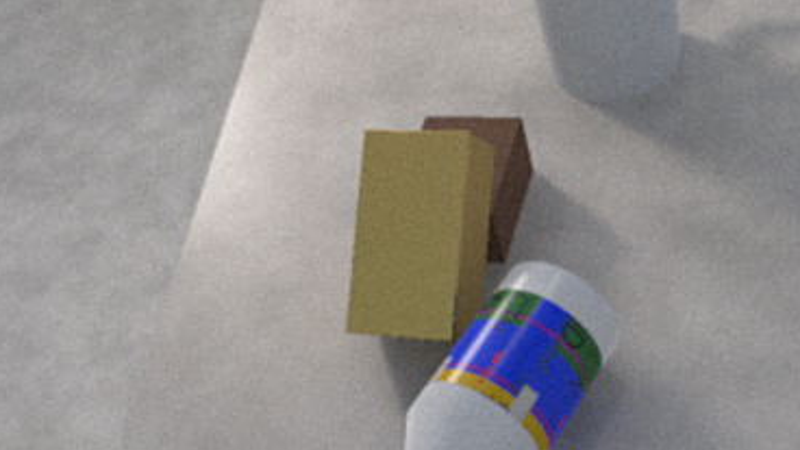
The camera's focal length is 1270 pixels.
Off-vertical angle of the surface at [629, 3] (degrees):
3 deg
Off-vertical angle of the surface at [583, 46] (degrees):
3 deg
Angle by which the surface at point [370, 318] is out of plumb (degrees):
53 deg
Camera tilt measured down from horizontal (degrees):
43 deg
